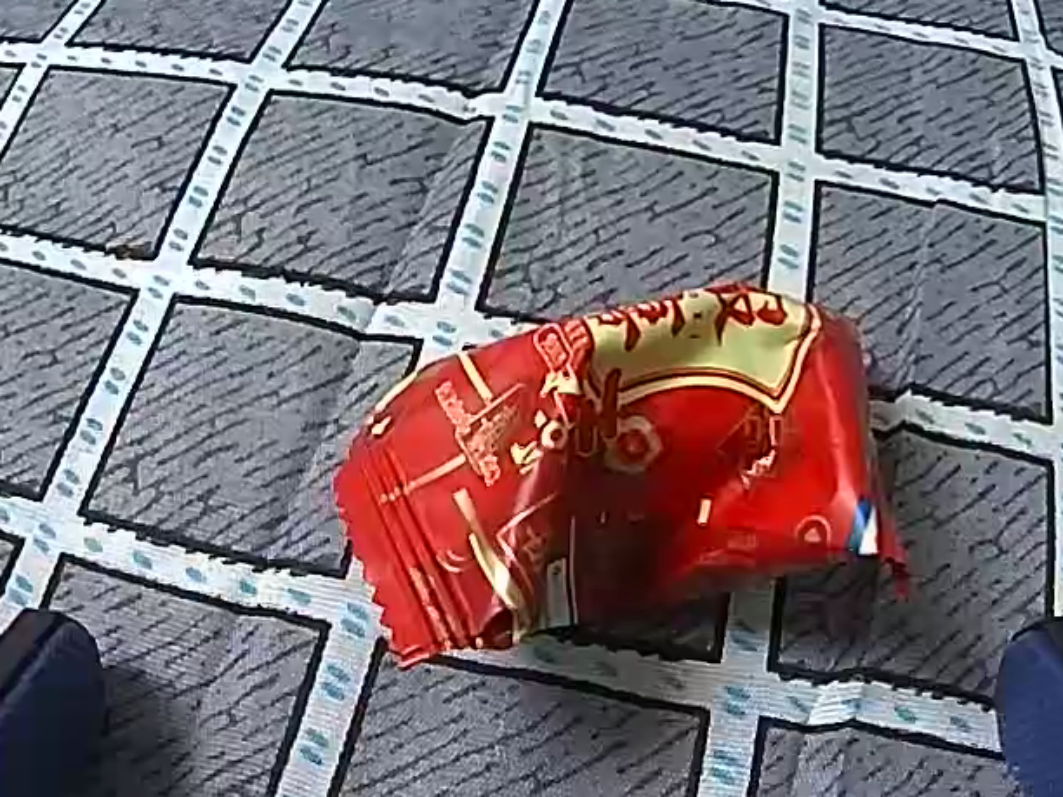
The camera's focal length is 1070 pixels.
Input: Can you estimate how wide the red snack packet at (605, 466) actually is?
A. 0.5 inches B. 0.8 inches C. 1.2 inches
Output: C.
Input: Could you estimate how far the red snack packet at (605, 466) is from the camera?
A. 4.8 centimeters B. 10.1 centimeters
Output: B.
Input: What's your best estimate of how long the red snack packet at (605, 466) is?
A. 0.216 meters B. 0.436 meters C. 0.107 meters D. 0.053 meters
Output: D.
